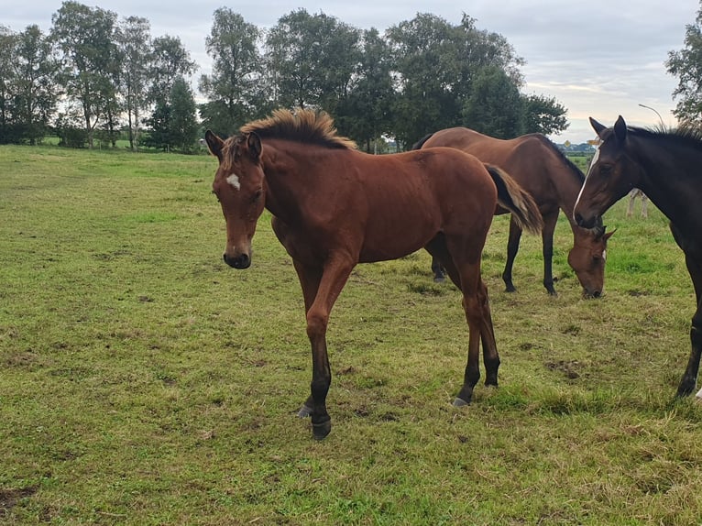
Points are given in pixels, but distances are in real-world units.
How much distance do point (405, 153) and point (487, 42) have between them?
159 feet

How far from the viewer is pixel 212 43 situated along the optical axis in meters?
48.4

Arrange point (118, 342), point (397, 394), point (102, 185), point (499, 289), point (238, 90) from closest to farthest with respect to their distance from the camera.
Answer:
point (397, 394) < point (118, 342) < point (499, 289) < point (102, 185) < point (238, 90)

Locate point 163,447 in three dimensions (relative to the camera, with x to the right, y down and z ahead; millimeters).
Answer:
(-1132, 1116, 3209)

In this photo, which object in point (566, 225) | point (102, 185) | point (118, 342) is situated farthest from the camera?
point (102, 185)

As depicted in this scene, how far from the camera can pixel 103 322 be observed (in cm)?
535

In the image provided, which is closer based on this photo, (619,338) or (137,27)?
(619,338)

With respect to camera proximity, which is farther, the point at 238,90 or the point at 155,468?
the point at 238,90

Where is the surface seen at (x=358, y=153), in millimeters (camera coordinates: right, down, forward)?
(57, -796, 3863)

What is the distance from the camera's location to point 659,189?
401 cm

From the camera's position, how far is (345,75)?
45312 millimetres

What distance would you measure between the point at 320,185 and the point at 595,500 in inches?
93.5

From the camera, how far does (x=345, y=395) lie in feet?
13.2

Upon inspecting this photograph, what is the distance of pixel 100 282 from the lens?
264 inches

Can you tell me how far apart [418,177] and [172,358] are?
258 centimetres

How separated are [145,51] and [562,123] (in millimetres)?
40644

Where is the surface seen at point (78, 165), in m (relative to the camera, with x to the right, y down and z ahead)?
(-11.29, -4.04, 22.00)

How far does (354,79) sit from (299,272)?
1782 inches

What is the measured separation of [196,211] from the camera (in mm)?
12617

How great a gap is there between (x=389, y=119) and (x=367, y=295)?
4082 cm

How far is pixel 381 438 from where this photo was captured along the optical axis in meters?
3.39

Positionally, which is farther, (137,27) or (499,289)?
(137,27)

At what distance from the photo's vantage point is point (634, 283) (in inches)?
282
